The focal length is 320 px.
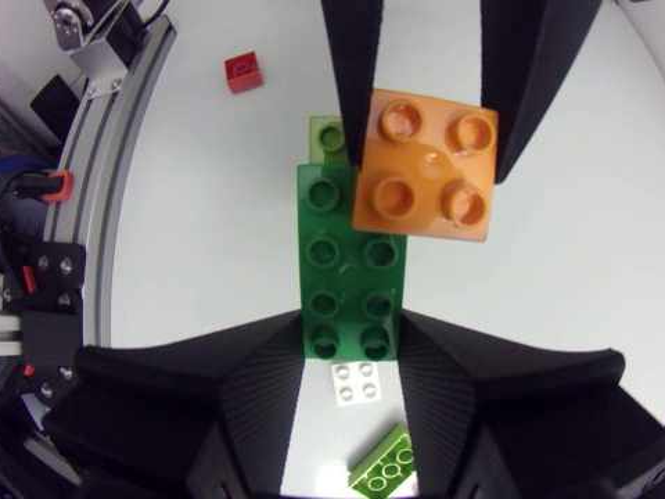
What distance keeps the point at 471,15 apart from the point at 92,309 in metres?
0.515

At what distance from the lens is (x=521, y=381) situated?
3.9 centimetres

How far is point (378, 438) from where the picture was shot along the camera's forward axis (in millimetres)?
213

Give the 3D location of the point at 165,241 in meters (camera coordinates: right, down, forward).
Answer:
(-0.143, -0.005, 0.244)

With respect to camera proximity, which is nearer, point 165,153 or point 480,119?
point 480,119

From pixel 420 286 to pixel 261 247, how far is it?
0.126 metres

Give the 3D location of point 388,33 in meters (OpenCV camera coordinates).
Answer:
(0.057, -0.232, 0.279)

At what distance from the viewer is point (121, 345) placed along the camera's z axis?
0.230 meters

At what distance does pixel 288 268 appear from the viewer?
0.238 meters

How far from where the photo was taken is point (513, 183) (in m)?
0.246

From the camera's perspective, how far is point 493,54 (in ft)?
0.200

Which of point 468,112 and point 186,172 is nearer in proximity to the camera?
point 468,112

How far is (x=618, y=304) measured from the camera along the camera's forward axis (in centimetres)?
22.2

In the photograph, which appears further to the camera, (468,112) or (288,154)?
(288,154)

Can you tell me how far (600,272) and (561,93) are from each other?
213 mm

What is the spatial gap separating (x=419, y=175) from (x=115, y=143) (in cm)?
29.1

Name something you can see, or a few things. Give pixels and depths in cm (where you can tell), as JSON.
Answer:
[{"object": "dark green brick", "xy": [352, 264], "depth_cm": 9.9}, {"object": "orange brick", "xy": [424, 165], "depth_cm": 6.1}, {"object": "light green brick", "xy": [329, 136]}]

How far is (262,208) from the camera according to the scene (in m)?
0.247
